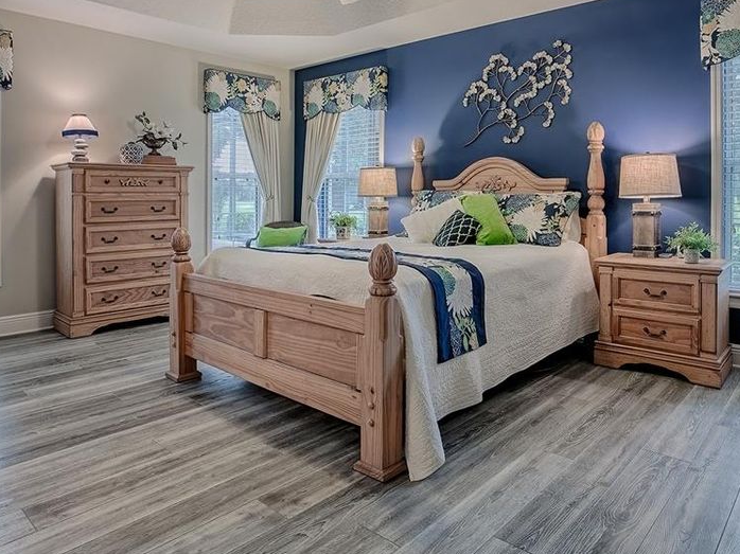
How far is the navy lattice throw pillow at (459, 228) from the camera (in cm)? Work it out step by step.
Edges: (433, 239), (476, 239)
True span ≈ 30.8 cm
Span in the image = 476 − 433 = 43 px
Focal length ≈ 560 px
Distance from the camera = focal length × true span / span in the image = 560 × 30.8 / 43 = 401.1 cm
